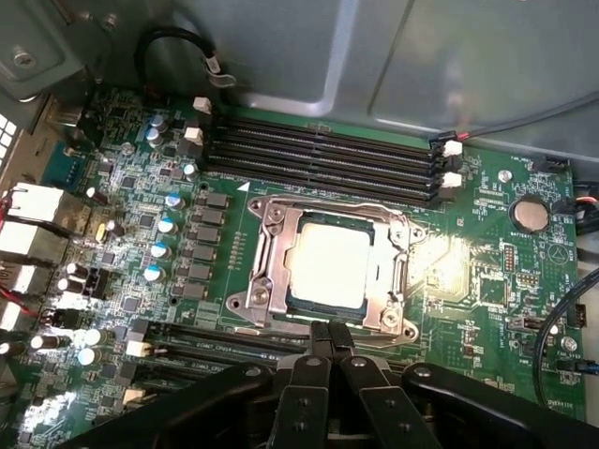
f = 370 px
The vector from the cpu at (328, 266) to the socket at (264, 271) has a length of 1.3 inches.
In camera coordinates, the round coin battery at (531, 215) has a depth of 8.4 inches.
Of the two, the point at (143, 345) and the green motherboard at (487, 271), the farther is the green motherboard at (487, 271).
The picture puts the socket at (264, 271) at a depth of 7.7 inches.
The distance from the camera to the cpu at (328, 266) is 7.7 inches.
